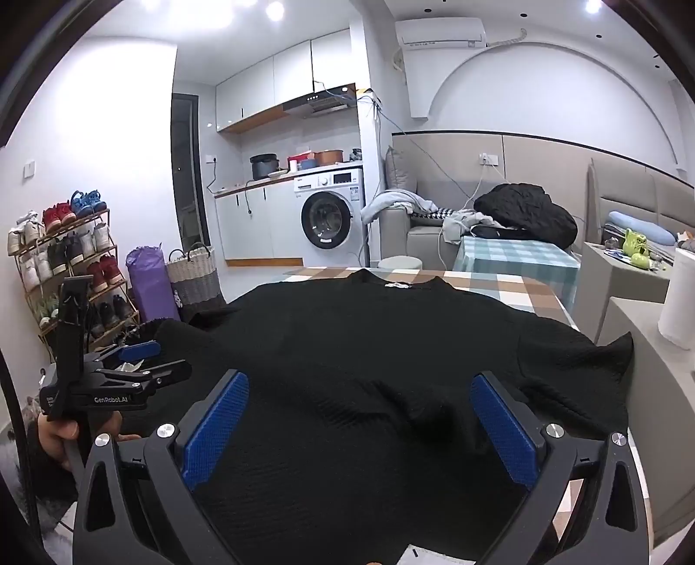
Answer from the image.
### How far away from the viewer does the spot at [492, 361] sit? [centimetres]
28.6

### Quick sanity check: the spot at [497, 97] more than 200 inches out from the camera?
No.

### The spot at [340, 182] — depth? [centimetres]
219.2

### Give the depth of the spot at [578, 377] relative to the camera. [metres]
0.223

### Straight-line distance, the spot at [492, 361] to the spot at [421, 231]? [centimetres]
195.7

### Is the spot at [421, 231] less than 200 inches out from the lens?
Yes.

